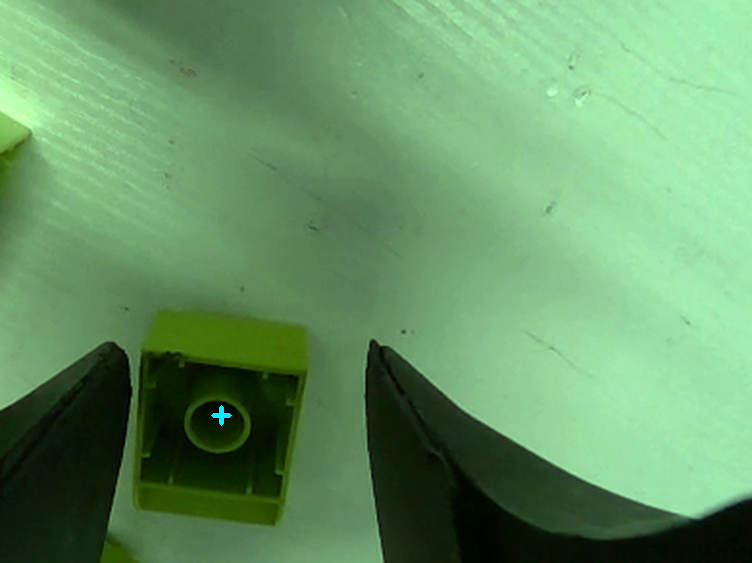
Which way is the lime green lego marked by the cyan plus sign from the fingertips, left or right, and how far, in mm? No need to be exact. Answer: Left by 5mm.
